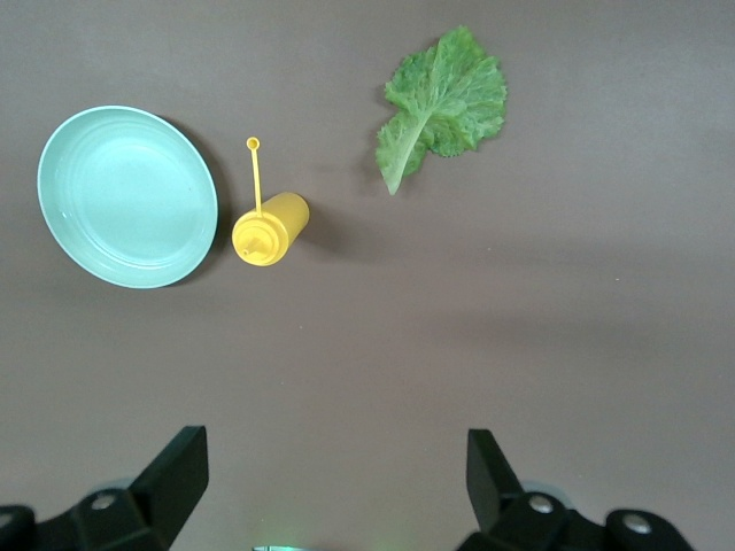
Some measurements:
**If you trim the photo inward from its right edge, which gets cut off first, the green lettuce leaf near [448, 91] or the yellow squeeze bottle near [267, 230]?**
the green lettuce leaf

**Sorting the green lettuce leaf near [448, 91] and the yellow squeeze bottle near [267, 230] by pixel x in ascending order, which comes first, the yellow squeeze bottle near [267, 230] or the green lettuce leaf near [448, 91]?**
the yellow squeeze bottle

